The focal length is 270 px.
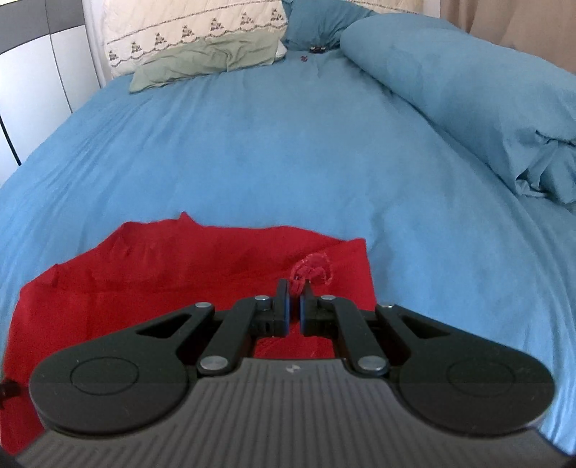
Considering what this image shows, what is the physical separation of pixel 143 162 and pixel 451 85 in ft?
1.887

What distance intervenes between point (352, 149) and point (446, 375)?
39.1cm

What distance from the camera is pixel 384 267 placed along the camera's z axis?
25.6 cm

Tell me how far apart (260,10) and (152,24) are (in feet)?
1.871

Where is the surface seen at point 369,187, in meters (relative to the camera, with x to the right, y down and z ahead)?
(0.098, -0.061, 0.336)

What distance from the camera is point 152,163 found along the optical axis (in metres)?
0.424

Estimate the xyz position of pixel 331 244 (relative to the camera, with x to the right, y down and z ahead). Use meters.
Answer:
(0.037, 0.009, 0.267)

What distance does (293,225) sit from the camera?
0.302 m

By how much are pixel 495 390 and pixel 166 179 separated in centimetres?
44.2

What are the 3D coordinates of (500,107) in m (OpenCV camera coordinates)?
(0.318, -0.196, 0.287)

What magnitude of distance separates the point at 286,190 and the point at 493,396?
322 millimetres

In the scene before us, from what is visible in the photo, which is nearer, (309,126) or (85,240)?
(85,240)

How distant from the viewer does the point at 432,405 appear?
0.042 meters

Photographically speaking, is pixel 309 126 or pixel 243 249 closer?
pixel 243 249

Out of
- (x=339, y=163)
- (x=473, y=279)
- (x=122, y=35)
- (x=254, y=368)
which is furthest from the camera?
(x=122, y=35)

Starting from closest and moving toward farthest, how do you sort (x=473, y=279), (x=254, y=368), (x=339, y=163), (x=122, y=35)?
(x=254, y=368), (x=473, y=279), (x=339, y=163), (x=122, y=35)

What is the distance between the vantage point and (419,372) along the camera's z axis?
0.174ft

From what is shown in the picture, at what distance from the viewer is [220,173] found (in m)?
0.381

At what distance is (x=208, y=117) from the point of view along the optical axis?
0.538 metres

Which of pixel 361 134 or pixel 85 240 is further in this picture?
pixel 361 134

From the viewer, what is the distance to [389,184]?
1.104 ft

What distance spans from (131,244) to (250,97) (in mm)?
480

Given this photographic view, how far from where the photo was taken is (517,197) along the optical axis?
0.972 ft
